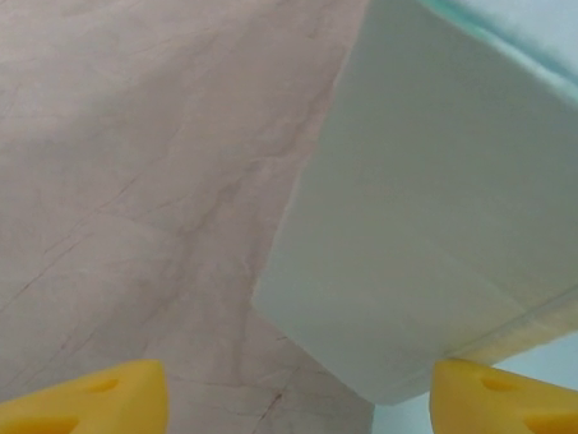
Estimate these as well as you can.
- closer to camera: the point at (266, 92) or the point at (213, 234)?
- When the point at (266, 92) and the point at (213, 234) are compared by distance to the camera, the closer is the point at (213, 234).
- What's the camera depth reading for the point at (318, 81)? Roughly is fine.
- The camera depth at the point at (318, 81) is 285 millimetres.
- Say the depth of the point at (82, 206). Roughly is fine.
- Looking through the camera, the point at (82, 206) is about 234 millimetres away.
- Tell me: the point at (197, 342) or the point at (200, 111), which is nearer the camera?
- Comparing the point at (197, 342) with the point at (200, 111), the nearer to the camera is the point at (197, 342).
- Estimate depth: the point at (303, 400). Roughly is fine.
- The distance from the camera to the point at (303, 400) is 204 millimetres.
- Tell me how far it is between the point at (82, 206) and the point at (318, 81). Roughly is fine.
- A string stretched from the point at (82, 206) to the point at (318, 81) would measure 144 millimetres.
